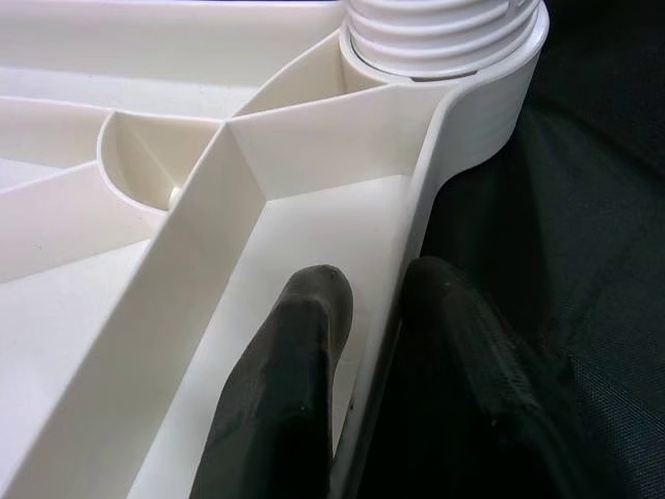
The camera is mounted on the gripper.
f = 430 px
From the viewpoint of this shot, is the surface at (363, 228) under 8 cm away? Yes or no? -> no
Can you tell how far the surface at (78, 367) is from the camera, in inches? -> Its depth is about 3.7 in.
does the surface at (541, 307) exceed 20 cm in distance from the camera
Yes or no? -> no
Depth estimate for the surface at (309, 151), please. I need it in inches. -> Somewhere near 5.5 in.
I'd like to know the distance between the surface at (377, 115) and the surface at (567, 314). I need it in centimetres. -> Estimated: 7.4 cm.
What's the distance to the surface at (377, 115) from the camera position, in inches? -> 4.9 in.
